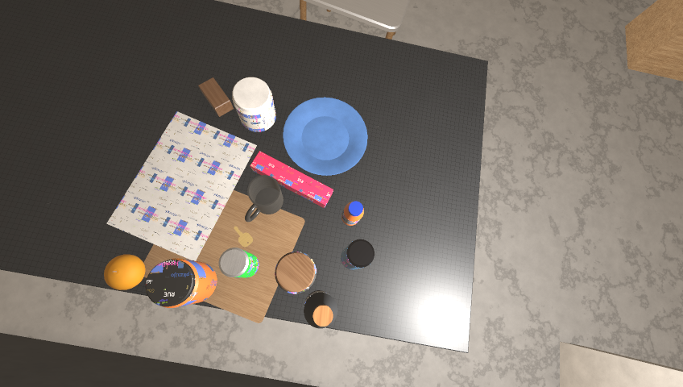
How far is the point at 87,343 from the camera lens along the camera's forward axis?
132.8cm

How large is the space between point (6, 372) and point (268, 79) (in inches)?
45.21

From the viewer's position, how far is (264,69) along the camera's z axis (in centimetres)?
84.7

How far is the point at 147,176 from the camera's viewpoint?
749mm

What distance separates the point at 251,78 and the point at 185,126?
0.210 metres

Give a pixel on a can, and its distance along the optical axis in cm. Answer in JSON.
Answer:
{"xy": [238, 263], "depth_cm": 59.3}

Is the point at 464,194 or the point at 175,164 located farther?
the point at 464,194

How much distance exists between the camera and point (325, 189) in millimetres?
745

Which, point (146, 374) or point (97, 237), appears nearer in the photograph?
point (97, 237)

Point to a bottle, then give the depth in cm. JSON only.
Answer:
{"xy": [352, 213], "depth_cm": 67.8}

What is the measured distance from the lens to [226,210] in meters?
0.748

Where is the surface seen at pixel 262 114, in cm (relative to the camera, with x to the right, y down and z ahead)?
(-17.3, -17.3, 72.8)

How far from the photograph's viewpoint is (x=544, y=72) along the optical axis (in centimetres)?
188.2

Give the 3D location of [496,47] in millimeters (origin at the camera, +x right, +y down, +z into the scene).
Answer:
(889, -838, 1894)

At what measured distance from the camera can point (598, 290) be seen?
62.51 inches

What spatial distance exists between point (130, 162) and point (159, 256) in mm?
230

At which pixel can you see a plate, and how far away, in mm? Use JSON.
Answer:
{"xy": [324, 136], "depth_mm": 812}

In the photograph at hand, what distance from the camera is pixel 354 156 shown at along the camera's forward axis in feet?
2.610

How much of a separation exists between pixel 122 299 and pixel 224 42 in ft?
3.800

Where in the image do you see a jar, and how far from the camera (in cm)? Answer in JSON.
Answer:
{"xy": [180, 283], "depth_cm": 56.3}

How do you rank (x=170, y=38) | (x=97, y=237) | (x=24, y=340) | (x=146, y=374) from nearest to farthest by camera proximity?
1. (x=97, y=237)
2. (x=170, y=38)
3. (x=146, y=374)
4. (x=24, y=340)
